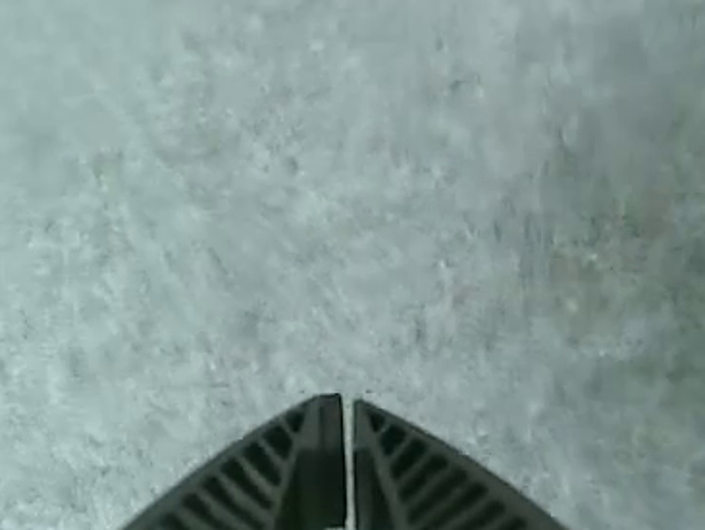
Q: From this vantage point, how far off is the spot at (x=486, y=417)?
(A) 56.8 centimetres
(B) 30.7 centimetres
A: (B) 30.7 centimetres
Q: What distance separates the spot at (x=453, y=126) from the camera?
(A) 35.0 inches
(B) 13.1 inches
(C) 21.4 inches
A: (B) 13.1 inches
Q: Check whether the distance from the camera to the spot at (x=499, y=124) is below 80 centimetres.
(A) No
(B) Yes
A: (B) Yes
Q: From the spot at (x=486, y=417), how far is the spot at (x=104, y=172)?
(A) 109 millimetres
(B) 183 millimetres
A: (B) 183 millimetres
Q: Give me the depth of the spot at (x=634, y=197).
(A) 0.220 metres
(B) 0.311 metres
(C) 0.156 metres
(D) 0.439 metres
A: (B) 0.311 metres
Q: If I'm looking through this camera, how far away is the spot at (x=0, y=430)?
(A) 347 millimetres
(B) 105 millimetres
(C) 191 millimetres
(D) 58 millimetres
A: (A) 347 millimetres
